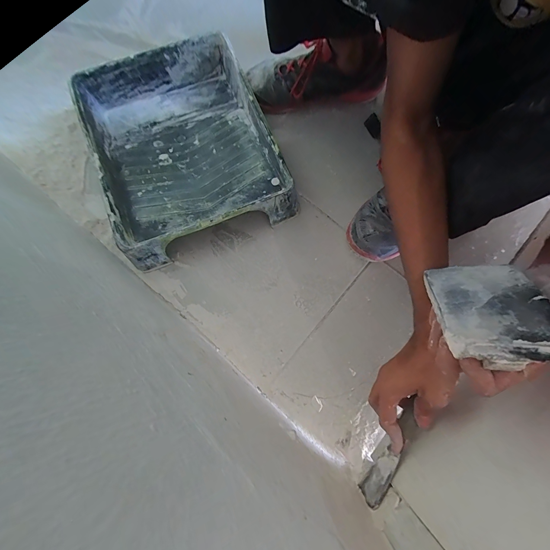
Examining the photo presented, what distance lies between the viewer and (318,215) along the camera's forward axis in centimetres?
48.6

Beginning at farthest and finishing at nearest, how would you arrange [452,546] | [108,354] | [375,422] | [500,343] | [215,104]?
[215,104], [375,422], [452,546], [108,354], [500,343]

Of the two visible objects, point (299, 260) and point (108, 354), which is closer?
point (108, 354)

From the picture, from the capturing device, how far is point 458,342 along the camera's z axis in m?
0.18

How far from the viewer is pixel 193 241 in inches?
18.66

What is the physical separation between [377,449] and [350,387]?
8.8 centimetres

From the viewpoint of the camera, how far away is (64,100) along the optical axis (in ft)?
1.81

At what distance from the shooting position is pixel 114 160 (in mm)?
473

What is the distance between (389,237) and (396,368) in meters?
0.21

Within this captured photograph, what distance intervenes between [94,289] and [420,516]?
403 mm

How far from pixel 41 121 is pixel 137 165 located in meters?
0.24

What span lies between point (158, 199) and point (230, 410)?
1.134 feet

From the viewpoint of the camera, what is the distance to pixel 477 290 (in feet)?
0.75

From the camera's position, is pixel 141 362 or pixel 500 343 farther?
pixel 141 362

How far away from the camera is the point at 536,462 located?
0.695 ft

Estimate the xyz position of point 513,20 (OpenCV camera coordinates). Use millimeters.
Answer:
(211, -224, 238)

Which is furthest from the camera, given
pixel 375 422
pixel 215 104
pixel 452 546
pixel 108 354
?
pixel 215 104

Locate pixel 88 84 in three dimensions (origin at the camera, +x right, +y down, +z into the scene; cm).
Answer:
(-33.8, -34.7, 49.1)

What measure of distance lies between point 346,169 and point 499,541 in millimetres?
499

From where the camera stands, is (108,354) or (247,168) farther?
(247,168)

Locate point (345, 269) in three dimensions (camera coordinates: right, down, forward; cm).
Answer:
(12.2, -1.0, 46.4)

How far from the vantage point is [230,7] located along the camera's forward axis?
63.2cm

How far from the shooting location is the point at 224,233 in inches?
18.71
